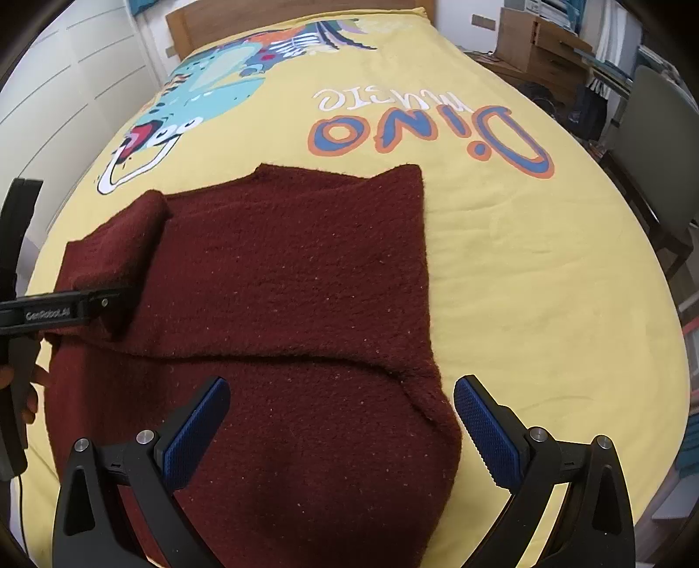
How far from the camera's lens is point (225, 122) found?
14.70 inches

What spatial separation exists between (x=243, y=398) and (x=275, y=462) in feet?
0.165

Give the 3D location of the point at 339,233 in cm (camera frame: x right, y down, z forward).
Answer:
(-0.5, -5.0, 20.5)

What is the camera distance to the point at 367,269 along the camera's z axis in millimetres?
190

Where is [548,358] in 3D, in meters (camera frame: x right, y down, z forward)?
(0.162, 0.048, 0.167)

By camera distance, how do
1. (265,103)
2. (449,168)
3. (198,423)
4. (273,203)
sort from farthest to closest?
(265,103)
(449,168)
(273,203)
(198,423)

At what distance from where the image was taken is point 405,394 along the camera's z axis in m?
0.165

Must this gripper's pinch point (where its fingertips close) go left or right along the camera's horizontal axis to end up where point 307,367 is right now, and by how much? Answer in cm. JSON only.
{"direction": "left", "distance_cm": 2.7}

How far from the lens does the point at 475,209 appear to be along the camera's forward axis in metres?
0.229

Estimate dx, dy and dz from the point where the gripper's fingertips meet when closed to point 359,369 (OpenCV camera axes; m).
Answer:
(0.008, 0.010, 0.043)

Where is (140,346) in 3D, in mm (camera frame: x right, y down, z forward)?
(-178, 42, 181)

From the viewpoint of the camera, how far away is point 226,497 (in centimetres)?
13.5

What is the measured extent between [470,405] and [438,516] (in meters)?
0.107

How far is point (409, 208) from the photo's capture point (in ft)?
0.656

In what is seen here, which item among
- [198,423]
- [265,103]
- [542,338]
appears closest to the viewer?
[198,423]

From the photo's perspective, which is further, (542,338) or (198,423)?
(542,338)

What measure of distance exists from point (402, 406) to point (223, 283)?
160 mm

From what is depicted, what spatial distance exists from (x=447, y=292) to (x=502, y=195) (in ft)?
0.453

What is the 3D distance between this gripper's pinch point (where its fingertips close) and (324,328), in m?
0.051

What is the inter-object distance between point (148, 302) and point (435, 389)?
0.246m

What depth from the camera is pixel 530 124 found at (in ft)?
1.082

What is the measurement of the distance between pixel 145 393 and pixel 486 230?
1.099 feet

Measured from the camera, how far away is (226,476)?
0.143 metres

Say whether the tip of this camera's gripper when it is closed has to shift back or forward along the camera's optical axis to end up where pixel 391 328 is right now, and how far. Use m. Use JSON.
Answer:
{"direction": "forward", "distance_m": 0.041}

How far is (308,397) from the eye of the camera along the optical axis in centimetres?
16.8

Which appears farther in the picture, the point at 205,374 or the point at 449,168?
the point at 449,168
